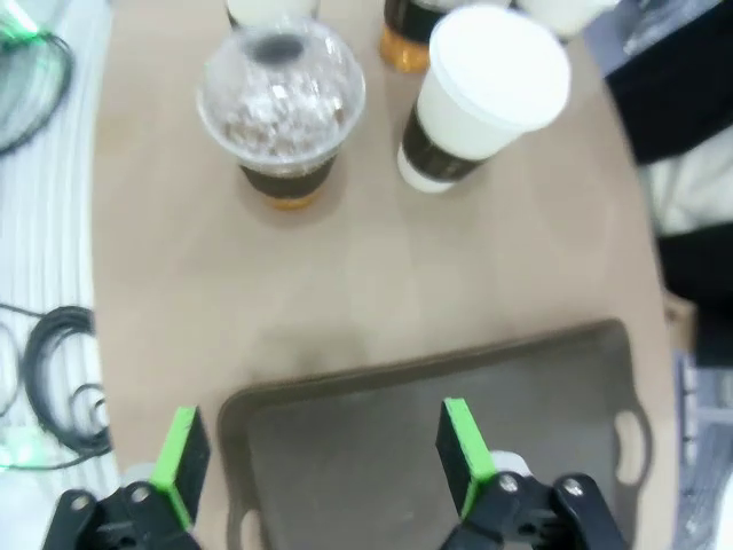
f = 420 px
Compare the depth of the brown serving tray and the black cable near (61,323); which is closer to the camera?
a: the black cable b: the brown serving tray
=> b
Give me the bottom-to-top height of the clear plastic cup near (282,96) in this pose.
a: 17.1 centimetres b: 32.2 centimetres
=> a
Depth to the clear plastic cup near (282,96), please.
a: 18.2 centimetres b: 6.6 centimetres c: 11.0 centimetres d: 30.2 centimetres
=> a
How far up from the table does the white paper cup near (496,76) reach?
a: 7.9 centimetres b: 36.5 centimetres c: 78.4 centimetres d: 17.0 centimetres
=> d
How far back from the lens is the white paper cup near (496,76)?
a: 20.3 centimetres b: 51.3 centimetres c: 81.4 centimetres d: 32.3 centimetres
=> a
